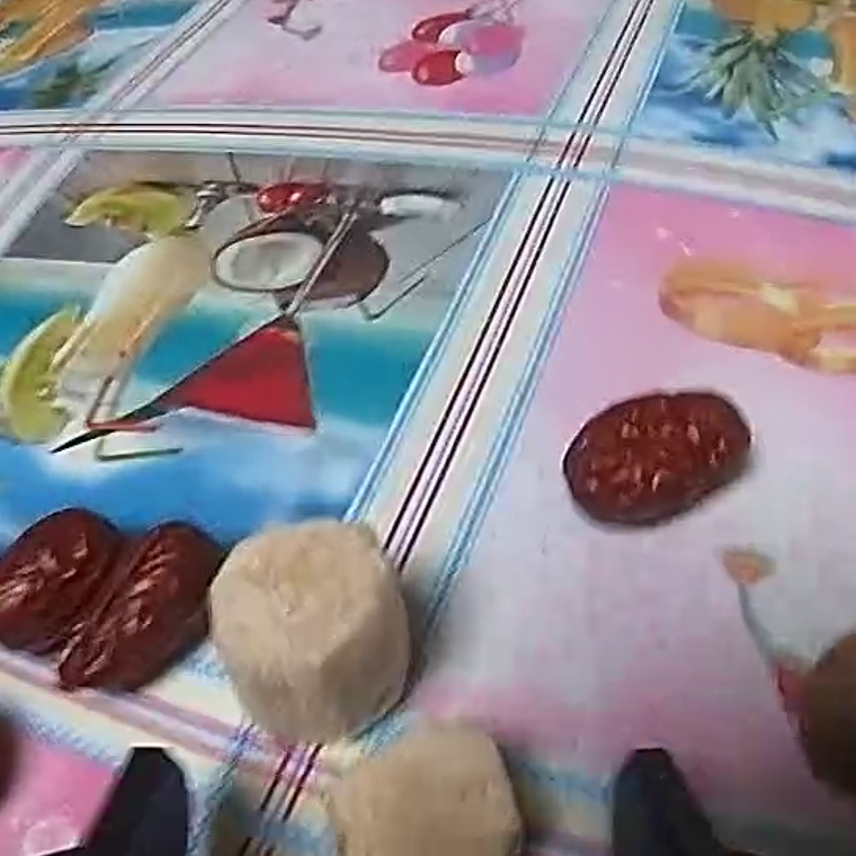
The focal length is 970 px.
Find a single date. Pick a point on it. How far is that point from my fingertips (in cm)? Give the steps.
Where the fingertips would meet: pixel (407, 782), depth ≈ 12.9 cm
Single date: pixel (656, 458), depth ≈ 13.8 cm
Forward = object depth - fingertip depth = 13.8 - 12.9 = 0.9 cm
Right of the fingertips ≈ 3.7 cm
Down from the fingertips ≈ -4.5 cm
Straight-line distance = sqrt(forward^2 + right^2 + down^2) = sqrt(0.9^2 + 3.7^2 + (-4.5)^2) = 5.9 cm
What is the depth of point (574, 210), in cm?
18.9
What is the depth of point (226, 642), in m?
0.12
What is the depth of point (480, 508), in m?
0.15
